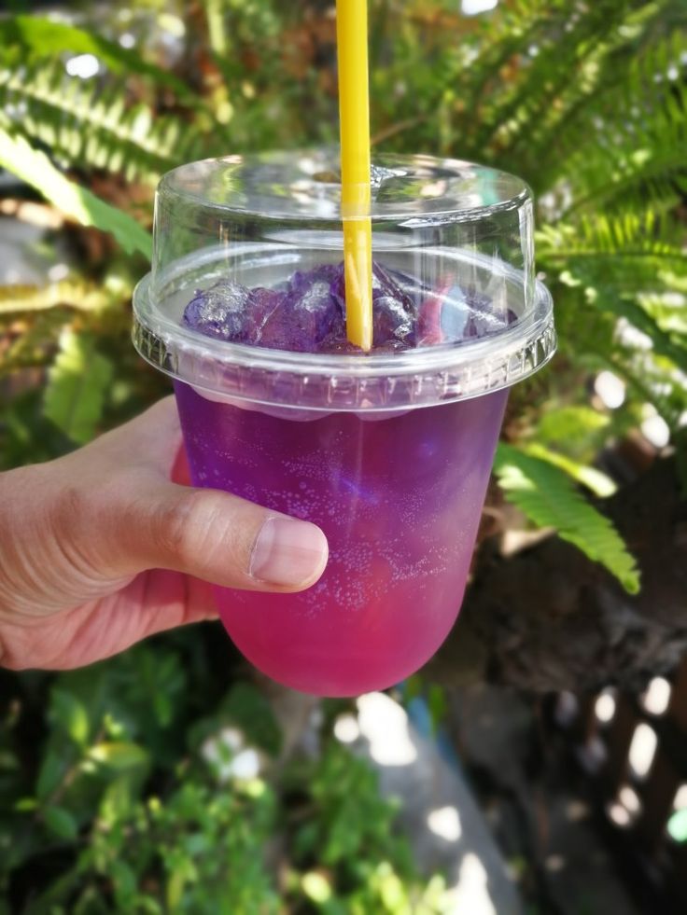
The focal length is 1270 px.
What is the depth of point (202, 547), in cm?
29.8
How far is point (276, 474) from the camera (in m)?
0.294
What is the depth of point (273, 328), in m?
0.293
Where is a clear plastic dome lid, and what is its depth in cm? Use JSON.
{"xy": [301, 236], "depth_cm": 30.1}
